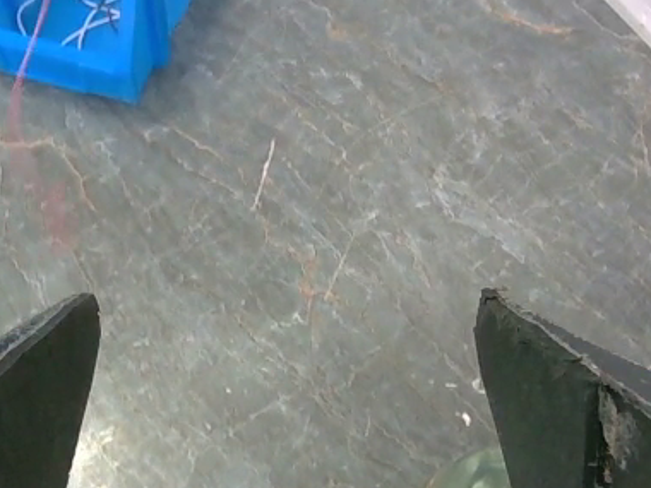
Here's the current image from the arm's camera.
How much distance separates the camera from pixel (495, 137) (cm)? Around 56.0 cm
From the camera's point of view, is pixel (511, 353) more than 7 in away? No
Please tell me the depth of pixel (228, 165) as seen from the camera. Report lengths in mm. Around 520 mm
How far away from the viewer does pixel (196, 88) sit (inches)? Around 21.8 in
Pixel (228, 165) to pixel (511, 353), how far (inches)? Around 16.3 in
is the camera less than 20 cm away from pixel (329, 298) No
